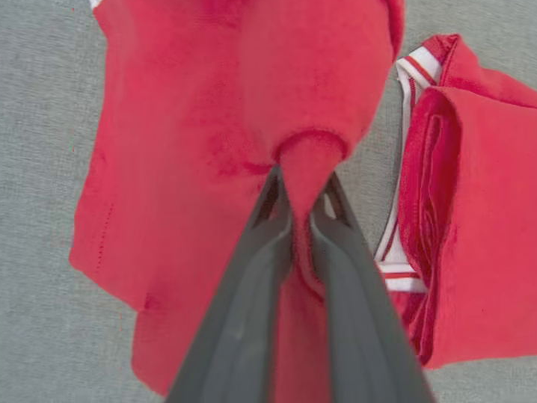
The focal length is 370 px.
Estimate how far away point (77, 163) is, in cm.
19.2
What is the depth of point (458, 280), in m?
0.19
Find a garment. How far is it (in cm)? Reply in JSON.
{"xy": [517, 254], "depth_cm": 20.2}
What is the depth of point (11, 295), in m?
0.19
